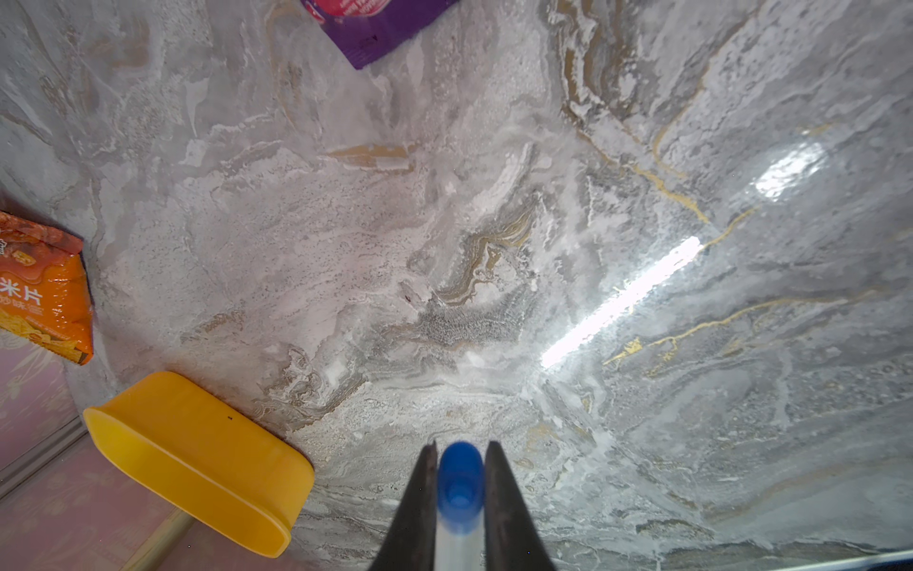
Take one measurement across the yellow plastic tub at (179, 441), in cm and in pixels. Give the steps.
Actual span ~ 21.6 cm
Edge pixels: (113, 398), (296, 517)
Span in the image = sqrt((296 - 113)**2 + (517 - 398)**2) = 218 px
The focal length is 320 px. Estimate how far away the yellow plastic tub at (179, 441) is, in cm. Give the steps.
Distance from the camera = focal length * actual span / span in the image = 320 * 21.6 / 218 = 31.7 cm
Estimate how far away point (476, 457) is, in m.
0.095
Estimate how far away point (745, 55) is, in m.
0.115
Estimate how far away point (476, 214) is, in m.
0.174
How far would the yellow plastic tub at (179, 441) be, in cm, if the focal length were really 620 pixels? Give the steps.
Distance from the camera = focal length * actual span / span in the image = 620 * 21.6 / 218 = 61.4 cm
